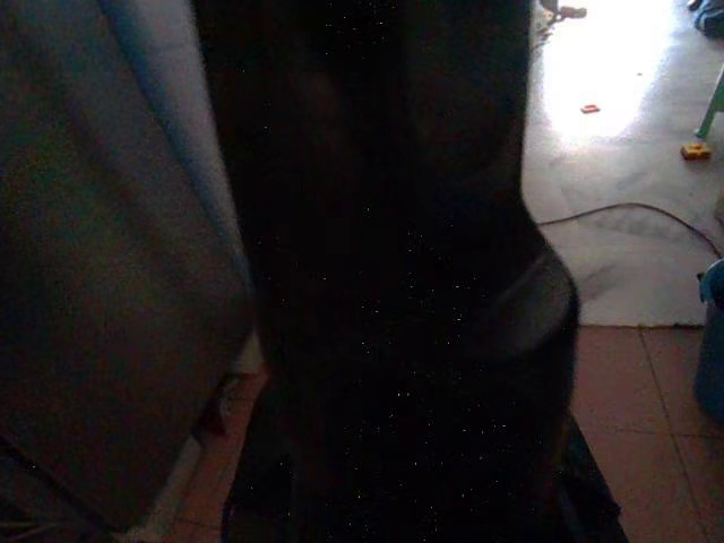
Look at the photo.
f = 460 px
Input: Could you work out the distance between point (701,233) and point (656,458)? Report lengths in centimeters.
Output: 66.8cm
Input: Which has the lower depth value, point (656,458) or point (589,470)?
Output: point (589,470)
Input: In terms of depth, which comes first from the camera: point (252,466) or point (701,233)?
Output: point (252,466)
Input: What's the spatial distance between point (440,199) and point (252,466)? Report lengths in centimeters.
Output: 4.9cm
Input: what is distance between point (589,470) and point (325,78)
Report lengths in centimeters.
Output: 7.4cm
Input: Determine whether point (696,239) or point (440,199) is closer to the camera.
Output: point (440,199)
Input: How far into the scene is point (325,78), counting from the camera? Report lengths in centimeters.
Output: 7.7cm
